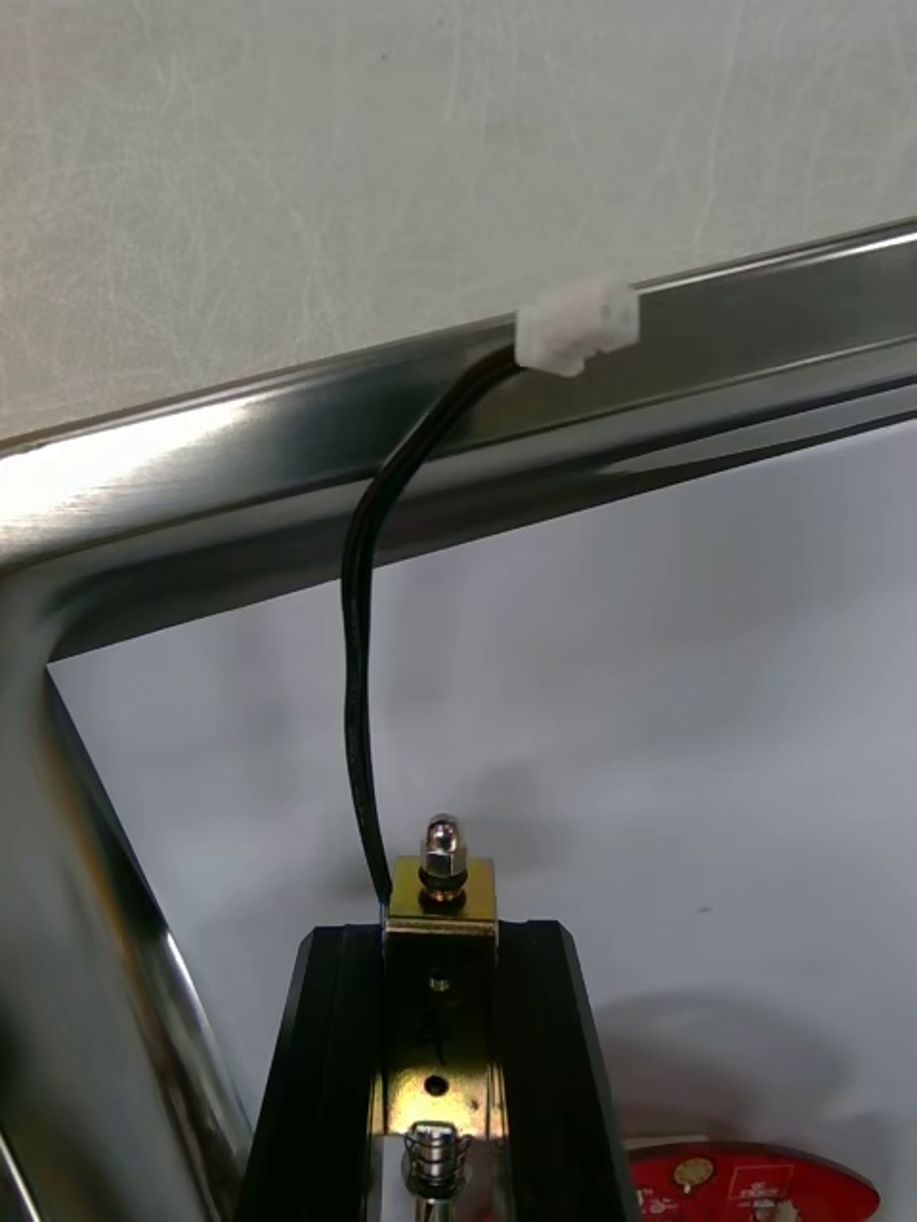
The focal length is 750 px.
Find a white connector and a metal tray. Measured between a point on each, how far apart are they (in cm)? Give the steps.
White connector: pixel (579, 329), depth ~ 7.5 cm
Metal tray: pixel (228, 451), depth ~ 7.5 cm
Gap in the image plane ~ 3.7 cm
Depth gap = 7.5 - 7.5 = 0.0 cm
Distance = sqrt(gap in the image plane**2 + depth gap**2) = sqrt(3.7**2 + 0.0**2) = 3.7 cm
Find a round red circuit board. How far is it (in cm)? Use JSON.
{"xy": [755, 1180], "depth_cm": 11.4}
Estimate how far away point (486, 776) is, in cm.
11.3
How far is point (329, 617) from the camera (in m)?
0.10
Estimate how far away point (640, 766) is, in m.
0.12
